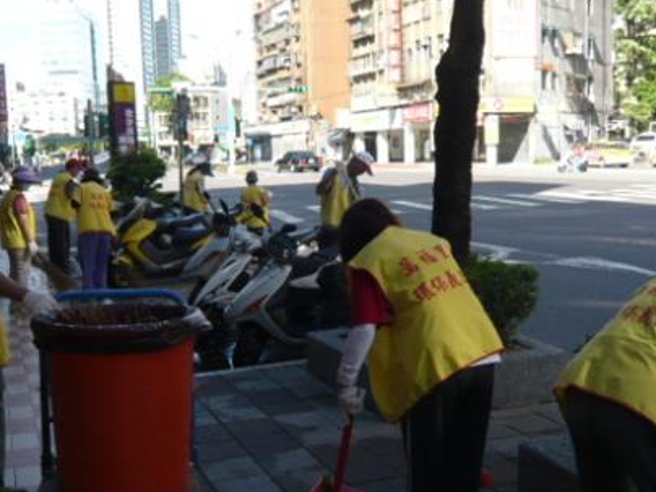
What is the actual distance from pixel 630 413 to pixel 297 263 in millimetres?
5782

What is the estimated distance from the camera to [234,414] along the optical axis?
6.55 meters

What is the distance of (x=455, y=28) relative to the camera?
6883mm

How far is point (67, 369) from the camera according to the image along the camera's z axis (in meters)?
3.46

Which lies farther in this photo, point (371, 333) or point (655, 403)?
point (371, 333)

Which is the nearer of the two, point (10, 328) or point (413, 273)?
point (413, 273)

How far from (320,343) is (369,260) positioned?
3.41 metres

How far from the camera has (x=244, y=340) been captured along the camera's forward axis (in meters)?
8.49

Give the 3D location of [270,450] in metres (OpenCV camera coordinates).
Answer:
(-0.35, 1.23, 5.78)

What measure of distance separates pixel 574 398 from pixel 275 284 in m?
5.26

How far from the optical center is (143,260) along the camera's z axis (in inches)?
488

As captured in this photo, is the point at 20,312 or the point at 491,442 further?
the point at 491,442

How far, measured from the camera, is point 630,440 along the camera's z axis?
3.09m

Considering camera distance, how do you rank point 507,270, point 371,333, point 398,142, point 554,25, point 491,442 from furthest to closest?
1. point 398,142
2. point 554,25
3. point 507,270
4. point 491,442
5. point 371,333

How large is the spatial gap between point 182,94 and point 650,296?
17.7 m

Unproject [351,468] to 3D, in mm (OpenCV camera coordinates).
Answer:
(131, 1241, 5370)

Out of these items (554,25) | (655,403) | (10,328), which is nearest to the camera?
(655,403)

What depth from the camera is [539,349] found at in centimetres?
672

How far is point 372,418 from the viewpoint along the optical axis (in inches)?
250

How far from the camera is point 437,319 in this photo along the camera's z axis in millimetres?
3838

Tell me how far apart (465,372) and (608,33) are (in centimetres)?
7052

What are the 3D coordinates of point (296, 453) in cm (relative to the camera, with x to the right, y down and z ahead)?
(-19, 123, 570)

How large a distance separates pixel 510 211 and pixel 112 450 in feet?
67.3
